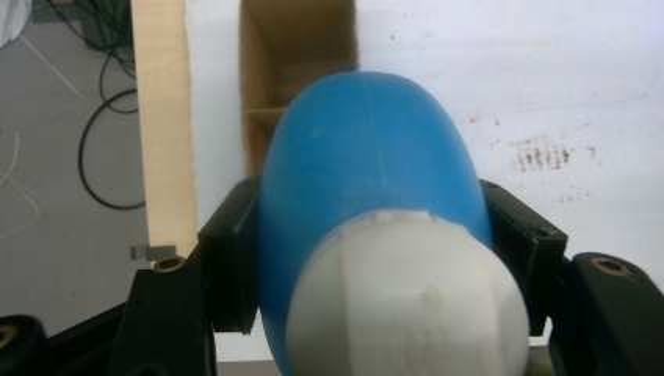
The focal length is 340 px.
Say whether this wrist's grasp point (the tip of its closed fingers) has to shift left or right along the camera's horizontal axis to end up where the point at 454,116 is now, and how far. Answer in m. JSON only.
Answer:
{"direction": "right", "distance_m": 0.148}

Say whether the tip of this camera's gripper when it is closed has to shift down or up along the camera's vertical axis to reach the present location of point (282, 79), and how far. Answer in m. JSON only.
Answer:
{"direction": "up", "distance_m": 0.150}

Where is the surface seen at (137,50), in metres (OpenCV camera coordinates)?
(-0.280, -0.197, 0.483)

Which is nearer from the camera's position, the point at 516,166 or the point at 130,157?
the point at 516,166

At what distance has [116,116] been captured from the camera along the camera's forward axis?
1.16 m

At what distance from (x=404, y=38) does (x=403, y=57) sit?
0.03 metres

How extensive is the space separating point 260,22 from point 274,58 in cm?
8.5

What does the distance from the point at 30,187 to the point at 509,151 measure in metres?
1.49

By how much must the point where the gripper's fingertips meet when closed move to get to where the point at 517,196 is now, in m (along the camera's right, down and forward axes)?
(0.227, 0.003, 0.318)

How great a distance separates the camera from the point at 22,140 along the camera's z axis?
118.6 cm

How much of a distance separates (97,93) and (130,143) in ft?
0.70

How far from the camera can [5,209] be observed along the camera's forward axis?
1.19m

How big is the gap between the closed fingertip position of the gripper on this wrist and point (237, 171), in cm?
37.1

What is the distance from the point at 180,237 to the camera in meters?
0.48

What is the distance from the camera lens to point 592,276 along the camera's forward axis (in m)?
0.07

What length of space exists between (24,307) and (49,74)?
82.7 cm

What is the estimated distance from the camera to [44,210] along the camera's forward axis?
118.3 cm

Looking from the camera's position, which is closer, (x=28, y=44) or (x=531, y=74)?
(x=531, y=74)

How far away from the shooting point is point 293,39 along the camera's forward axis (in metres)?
0.38

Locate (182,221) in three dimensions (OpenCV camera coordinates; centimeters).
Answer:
(-21.1, 4.7, 47.7)

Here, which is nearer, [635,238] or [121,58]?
[635,238]

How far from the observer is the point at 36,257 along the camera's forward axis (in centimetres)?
118.7

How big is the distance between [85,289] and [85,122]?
1.902ft

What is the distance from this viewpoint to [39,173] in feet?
3.88

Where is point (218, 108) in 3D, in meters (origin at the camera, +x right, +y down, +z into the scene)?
(-0.154, -0.108, 0.460)
